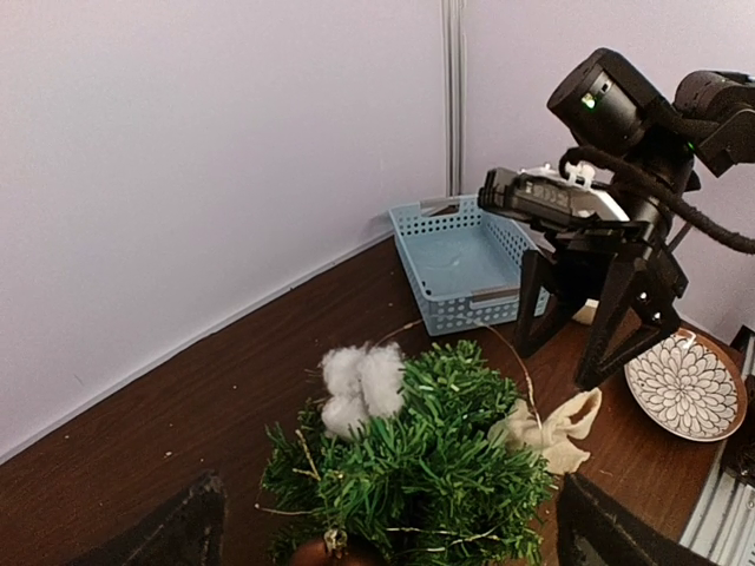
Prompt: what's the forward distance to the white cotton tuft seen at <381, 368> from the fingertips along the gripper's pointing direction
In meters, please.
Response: 0.122 m forward.

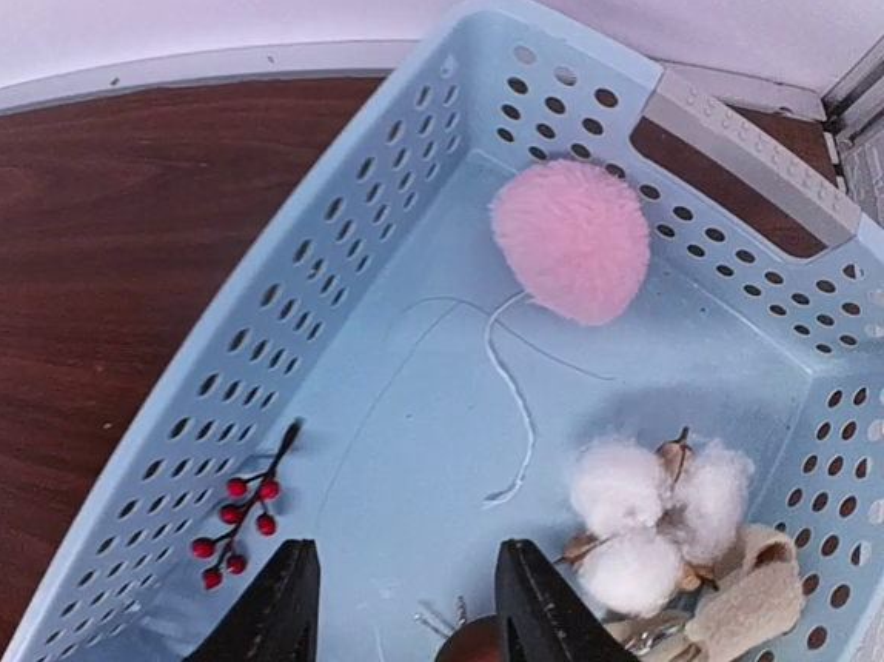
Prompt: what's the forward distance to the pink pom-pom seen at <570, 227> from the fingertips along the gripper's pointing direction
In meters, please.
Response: 0.093 m forward.

